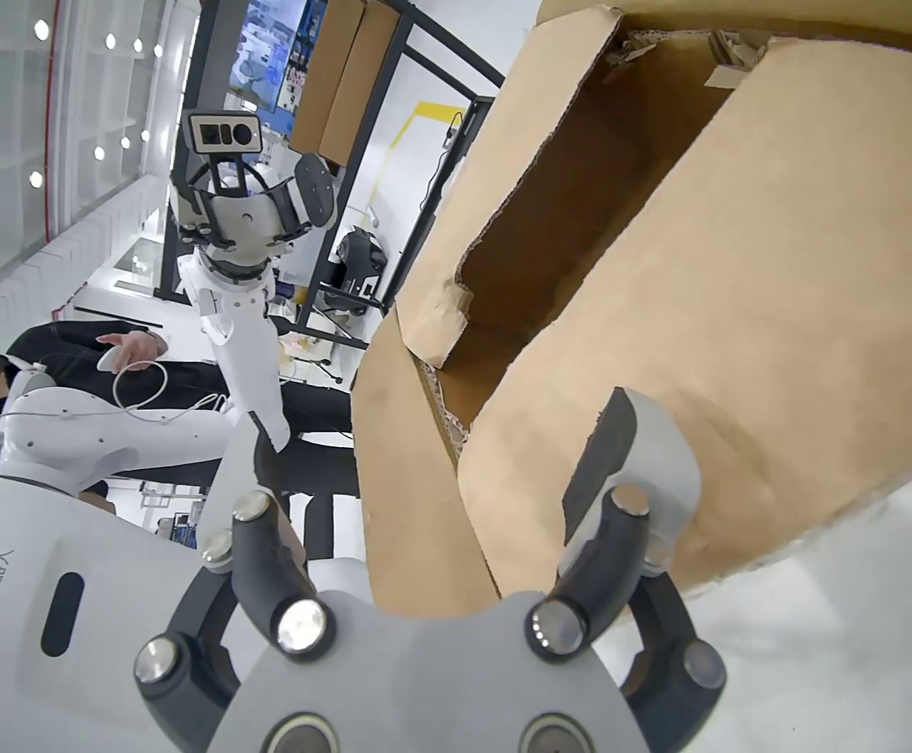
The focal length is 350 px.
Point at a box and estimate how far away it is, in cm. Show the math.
Pixel: (356, 32)
Edge pixels: (309, 66), (373, 87)
Apparent size = √((373 − 309)² + (87 − 66)²) = 67 px
Real size ≈ 13.7 cm
Distance from the camera = focal length × real size ÷ apparent size = 350 × 13.7 ÷ 67 = 71.6 cm
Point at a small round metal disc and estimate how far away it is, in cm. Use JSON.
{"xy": [157, 659], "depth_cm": 5.7}
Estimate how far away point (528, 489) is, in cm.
16.0
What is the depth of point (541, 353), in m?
0.17
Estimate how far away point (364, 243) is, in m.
2.18
